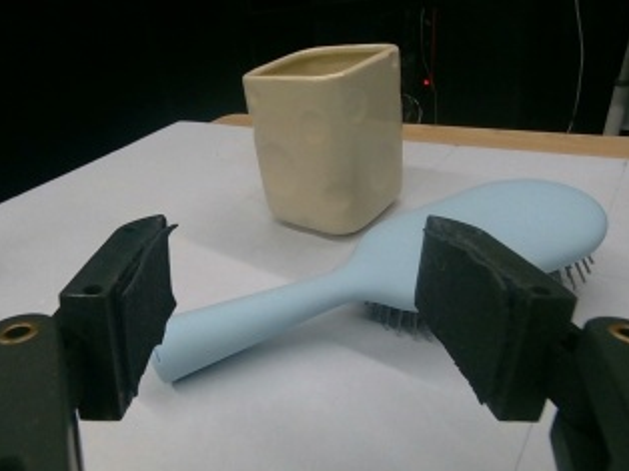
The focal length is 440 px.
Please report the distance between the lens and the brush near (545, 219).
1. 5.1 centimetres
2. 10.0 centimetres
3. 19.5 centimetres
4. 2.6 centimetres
3.
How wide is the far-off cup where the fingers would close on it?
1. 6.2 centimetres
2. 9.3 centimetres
2.
